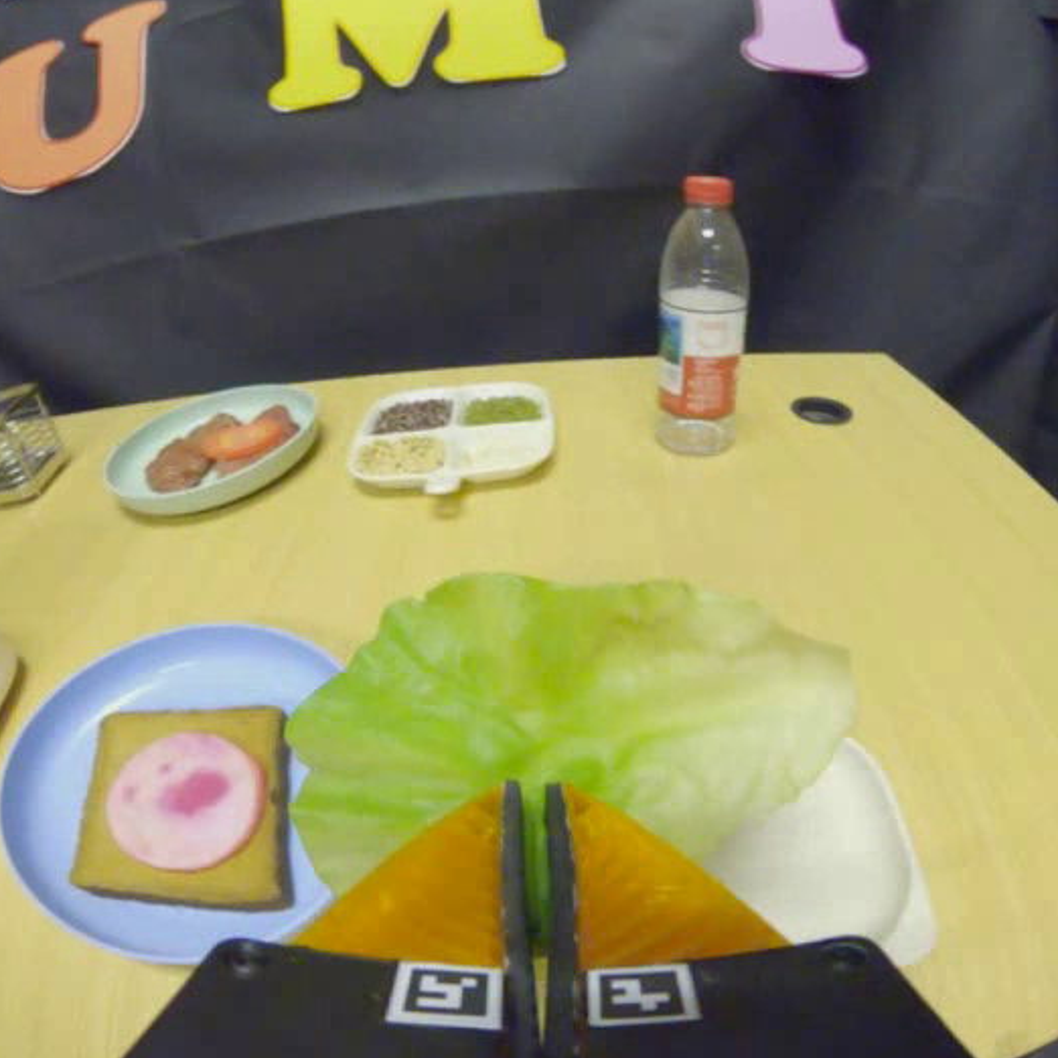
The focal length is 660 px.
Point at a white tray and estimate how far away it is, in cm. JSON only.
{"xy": [491, 450], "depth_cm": 49.7}
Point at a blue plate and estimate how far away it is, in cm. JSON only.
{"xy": [193, 663], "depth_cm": 30.5}
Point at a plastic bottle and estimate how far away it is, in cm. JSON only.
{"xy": [708, 254], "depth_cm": 40.6}
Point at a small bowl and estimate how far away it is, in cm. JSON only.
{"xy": [258, 396], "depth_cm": 59.0}
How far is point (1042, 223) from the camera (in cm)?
63.4
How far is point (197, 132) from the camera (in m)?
0.579
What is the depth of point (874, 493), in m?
0.440
